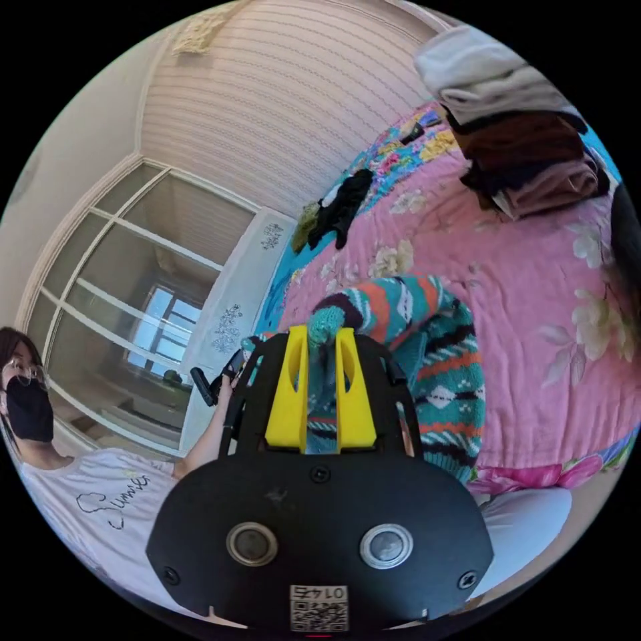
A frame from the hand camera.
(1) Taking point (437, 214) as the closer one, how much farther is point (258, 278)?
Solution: Point (258, 278) is 44.9 in farther back.
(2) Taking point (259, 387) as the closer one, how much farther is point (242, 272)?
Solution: Point (242, 272) is 53.4 in farther back.
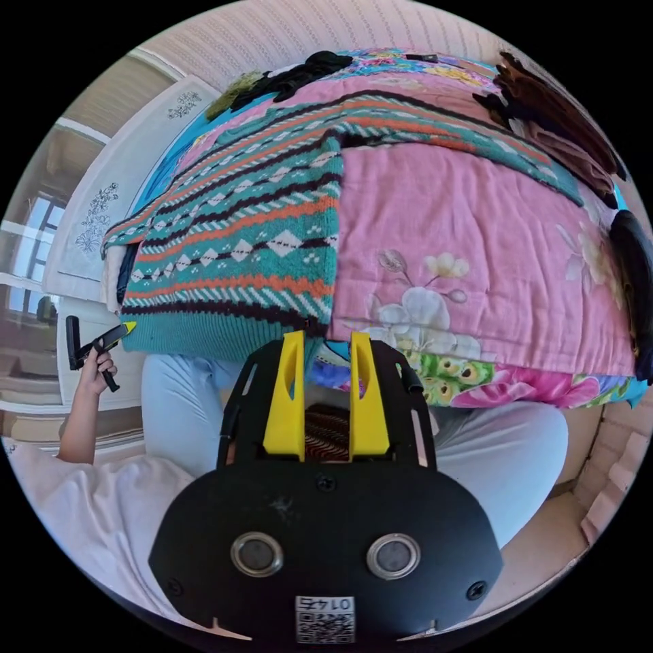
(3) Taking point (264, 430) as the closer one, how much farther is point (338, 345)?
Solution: Point (338, 345) is 5.4 in farther back.
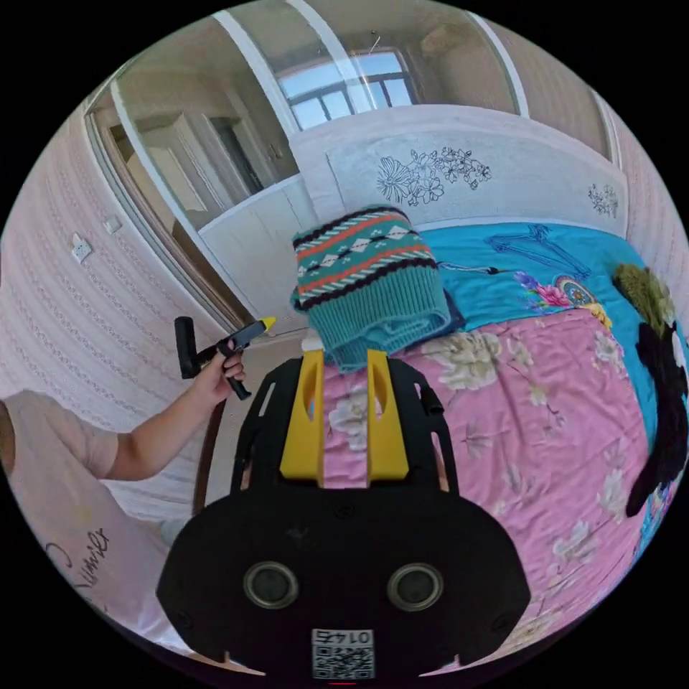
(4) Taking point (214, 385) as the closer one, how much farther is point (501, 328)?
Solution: Point (501, 328) is 1.9 in farther back.
